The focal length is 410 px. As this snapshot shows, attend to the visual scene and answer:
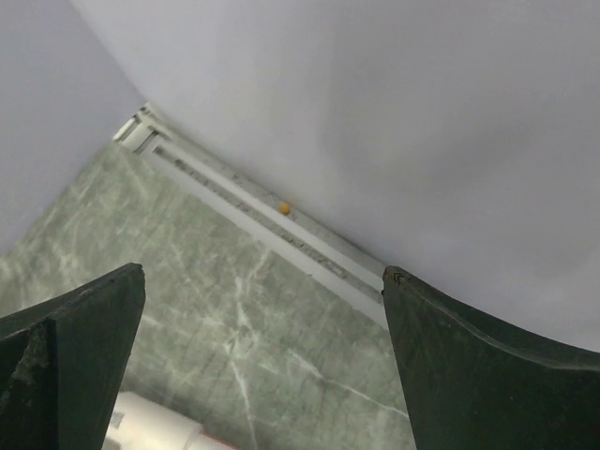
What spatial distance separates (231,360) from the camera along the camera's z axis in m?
0.319

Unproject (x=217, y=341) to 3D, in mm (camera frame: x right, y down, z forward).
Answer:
(-68, 94, 326)

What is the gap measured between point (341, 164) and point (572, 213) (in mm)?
128

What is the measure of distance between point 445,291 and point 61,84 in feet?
1.218

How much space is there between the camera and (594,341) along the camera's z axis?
24.9 cm

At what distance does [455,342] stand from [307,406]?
0.779 ft

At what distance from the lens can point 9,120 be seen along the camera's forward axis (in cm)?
32.7

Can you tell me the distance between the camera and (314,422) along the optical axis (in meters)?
0.296

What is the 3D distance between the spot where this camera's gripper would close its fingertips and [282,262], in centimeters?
19.6

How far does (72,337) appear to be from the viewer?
9.4 centimetres

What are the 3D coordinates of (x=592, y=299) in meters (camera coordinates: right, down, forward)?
(0.148, 0.038, 0.213)

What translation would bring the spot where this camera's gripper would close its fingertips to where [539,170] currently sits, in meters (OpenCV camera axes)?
(0.106, -0.039, 0.012)

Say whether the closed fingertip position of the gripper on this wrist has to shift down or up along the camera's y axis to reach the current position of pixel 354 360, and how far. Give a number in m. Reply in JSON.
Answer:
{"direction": "down", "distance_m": 0.084}

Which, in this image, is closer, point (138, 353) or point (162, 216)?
point (138, 353)

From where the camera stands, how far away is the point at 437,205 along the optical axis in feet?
0.758

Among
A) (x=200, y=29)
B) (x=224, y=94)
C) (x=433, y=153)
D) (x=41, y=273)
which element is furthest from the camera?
(x=41, y=273)

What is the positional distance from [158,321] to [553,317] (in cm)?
28.7

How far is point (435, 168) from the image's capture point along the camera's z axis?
0.203 meters

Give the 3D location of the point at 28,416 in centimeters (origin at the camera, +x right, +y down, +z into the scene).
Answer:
(-5.4, 3.8, 7.8)

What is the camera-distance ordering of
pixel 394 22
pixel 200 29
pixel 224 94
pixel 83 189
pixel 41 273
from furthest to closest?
pixel 83 189
pixel 41 273
pixel 224 94
pixel 200 29
pixel 394 22

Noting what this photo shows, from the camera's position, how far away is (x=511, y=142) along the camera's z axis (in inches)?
6.23

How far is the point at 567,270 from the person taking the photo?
0.205m

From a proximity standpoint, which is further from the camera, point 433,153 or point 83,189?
point 83,189

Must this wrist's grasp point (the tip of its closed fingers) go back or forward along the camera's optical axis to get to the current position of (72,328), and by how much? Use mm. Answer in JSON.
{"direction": "back", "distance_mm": 54}

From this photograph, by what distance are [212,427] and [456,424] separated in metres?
0.259

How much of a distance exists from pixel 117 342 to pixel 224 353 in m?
0.212

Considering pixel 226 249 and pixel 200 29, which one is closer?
pixel 200 29
